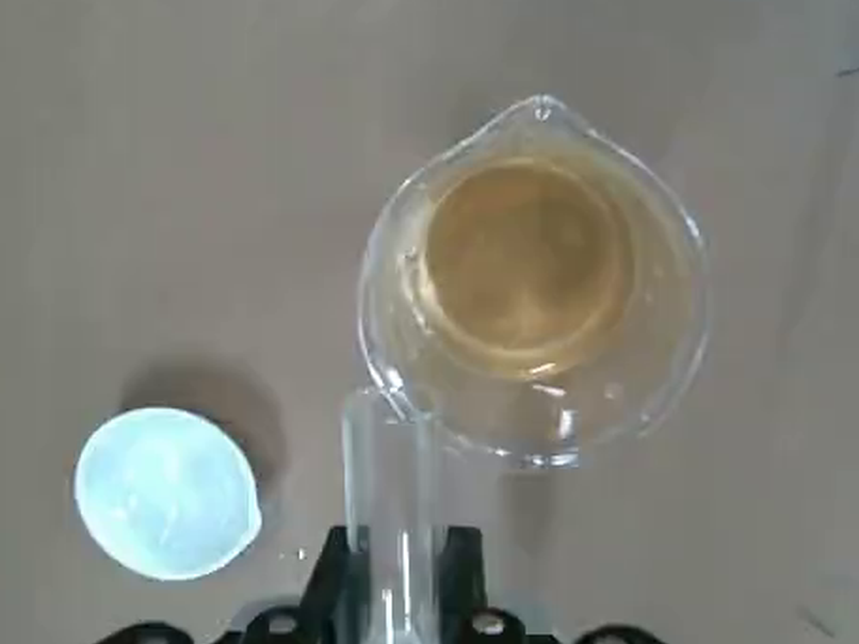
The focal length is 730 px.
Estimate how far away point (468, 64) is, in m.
0.242
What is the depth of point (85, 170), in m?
0.258
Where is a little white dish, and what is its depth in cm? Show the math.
Pixel: (164, 494)
Edges: (126, 413), (206, 574)
Size in pixels = √((206 − 126)² + (574 − 413)²) = 180 px
Actual size ≈ 6.6 cm
Distance from the camera = focal length × actual size / size in pixels = 730 × 6.6 / 180 = 26.8 cm
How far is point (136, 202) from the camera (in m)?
0.260
